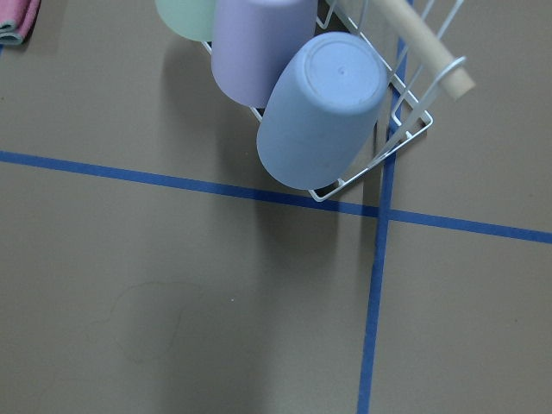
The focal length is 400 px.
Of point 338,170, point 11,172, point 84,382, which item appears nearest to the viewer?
point 338,170

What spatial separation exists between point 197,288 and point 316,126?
0.197 metres

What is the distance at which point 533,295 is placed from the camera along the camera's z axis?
356 mm

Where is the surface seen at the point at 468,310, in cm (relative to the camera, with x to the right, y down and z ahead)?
(17.2, 9.3, 35.4)

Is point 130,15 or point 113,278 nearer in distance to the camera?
point 113,278

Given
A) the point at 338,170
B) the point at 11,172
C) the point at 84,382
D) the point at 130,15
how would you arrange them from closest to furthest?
the point at 338,170, the point at 84,382, the point at 11,172, the point at 130,15

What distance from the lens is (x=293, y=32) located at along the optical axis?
25.3cm

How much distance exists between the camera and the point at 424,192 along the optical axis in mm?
371

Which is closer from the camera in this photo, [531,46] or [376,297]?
[376,297]

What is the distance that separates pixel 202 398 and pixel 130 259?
13.7 centimetres

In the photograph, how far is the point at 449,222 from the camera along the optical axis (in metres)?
0.365

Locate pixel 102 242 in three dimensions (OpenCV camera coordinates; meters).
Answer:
(-0.158, 0.034, 0.362)

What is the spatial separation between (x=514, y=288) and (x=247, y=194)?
0.840 ft

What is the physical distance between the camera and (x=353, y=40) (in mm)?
225

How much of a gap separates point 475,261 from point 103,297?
33.6cm

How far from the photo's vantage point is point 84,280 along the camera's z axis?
1.168 ft

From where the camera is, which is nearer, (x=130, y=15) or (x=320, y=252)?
(x=320, y=252)

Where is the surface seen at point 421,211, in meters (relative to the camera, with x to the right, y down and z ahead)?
(0.134, 0.006, 0.368)

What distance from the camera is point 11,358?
0.346m

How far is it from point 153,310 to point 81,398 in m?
0.094

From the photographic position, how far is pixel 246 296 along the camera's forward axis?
355mm

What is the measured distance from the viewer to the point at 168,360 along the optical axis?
1.137 feet

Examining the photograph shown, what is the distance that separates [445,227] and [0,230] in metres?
0.408
